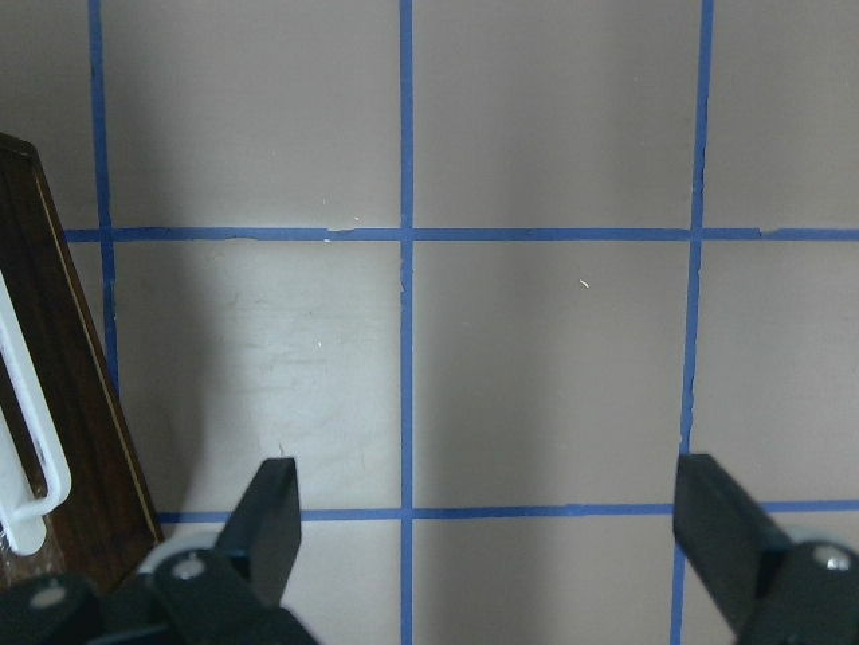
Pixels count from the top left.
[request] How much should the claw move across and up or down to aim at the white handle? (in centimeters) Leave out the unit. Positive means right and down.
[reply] [-24.6, 10.3]
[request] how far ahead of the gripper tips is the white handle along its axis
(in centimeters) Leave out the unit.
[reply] 16.3
